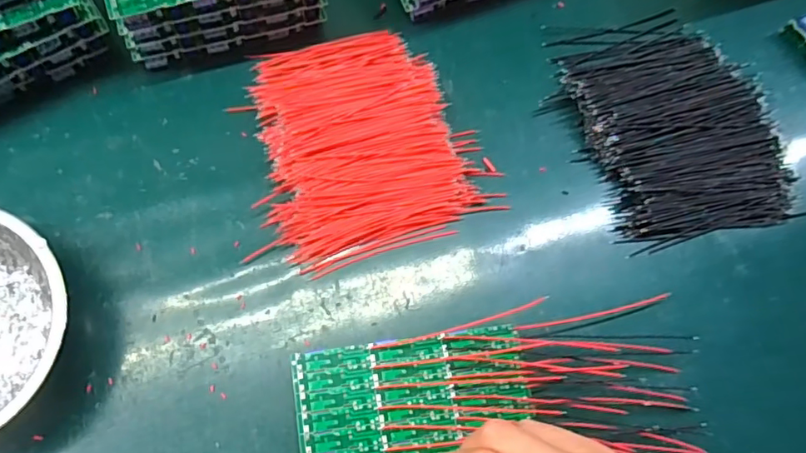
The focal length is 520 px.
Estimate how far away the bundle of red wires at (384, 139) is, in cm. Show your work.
Edge pixels: (248, 257), (499, 174)
Actual span: about 16.3 cm
Span in the image = sqrt((499 - 248)^2 + (257 - 174)^2) = 264 px
Distance from the camera = focal length * actual span / span in the image = 520 * 16.3 / 264 = 32.1 cm
